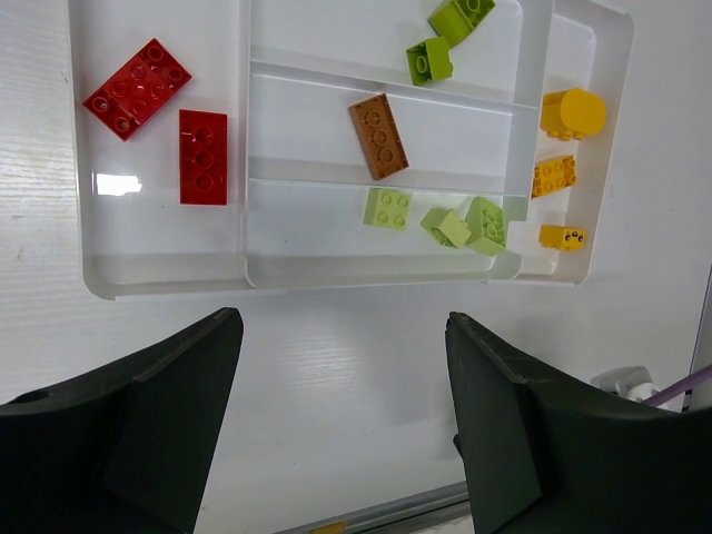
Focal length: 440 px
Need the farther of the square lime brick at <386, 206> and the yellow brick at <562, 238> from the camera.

yellow brick

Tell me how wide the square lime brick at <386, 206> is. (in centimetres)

3.7

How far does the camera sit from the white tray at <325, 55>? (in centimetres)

34.1

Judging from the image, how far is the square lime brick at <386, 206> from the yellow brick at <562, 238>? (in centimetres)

19.9

